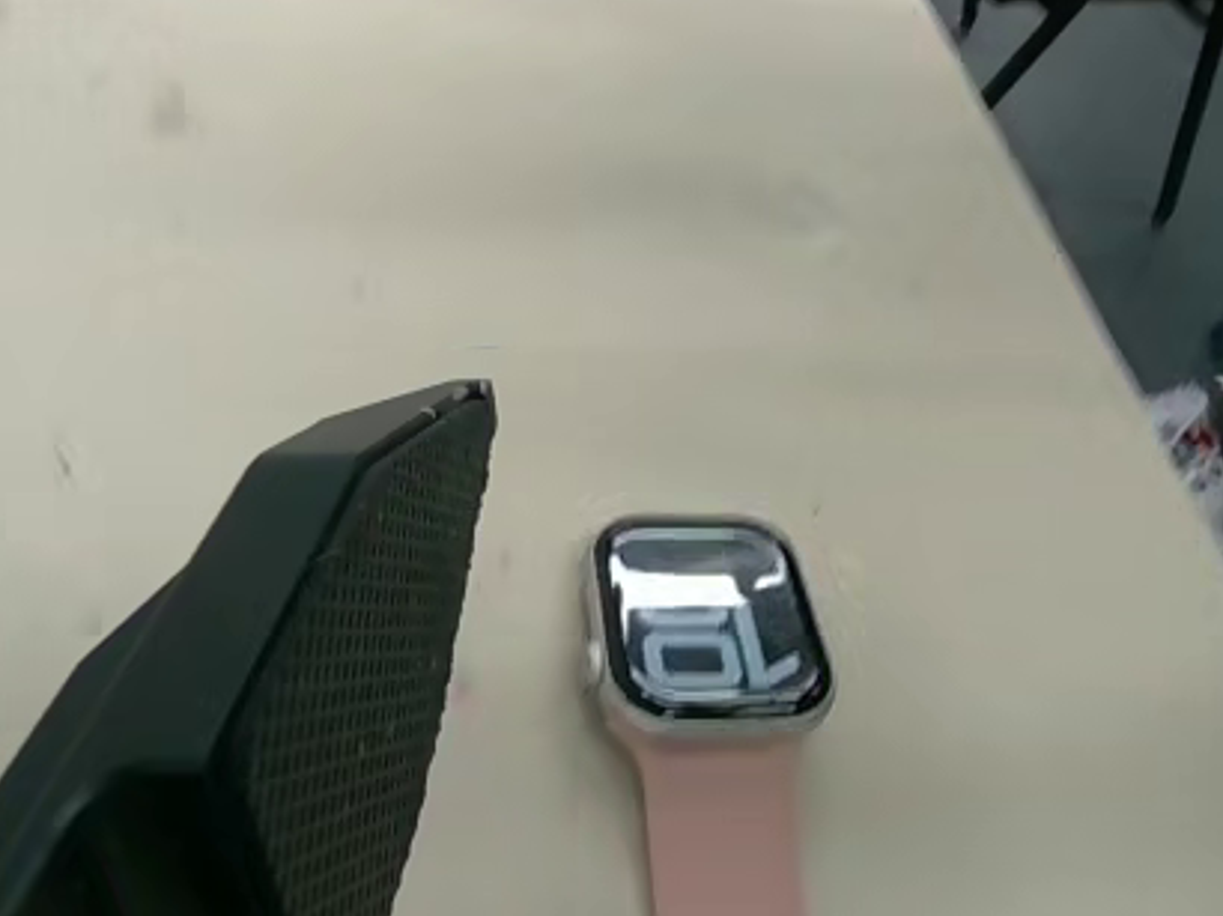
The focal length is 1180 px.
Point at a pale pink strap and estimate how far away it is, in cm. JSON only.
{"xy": [720, 801], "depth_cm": 17.3}
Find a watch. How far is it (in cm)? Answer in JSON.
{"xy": [705, 660], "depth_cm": 18.3}
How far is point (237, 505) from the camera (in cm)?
7.3
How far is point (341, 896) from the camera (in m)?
0.068
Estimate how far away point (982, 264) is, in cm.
29.2
